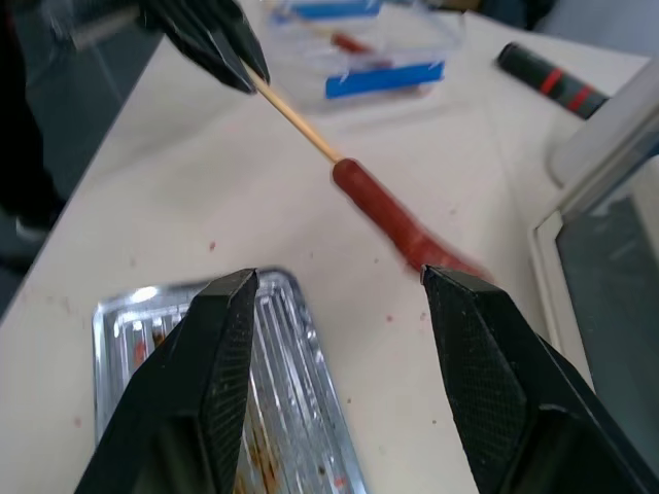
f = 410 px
The real-world distance between the surface at x=305, y=324 and the surface at x=273, y=276 is approximately 4.3 cm.
The real-world distance between the surface at x=601, y=110 and the surface at x=75, y=347 is approximately 50.7 cm.
The real-world distance between the surface at x=280, y=432 and the surface at x=173, y=361 is approximately 18.8 cm.
